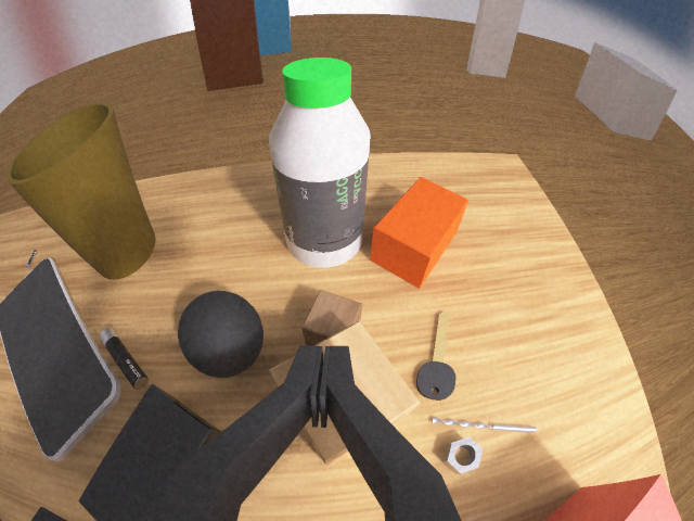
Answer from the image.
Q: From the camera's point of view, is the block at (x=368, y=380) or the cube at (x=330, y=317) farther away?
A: the cube
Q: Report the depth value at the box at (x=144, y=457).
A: 11.1 centimeters
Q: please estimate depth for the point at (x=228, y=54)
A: 179.8 centimeters
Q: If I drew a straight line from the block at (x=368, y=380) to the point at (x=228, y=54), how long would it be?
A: 230.2 centimeters
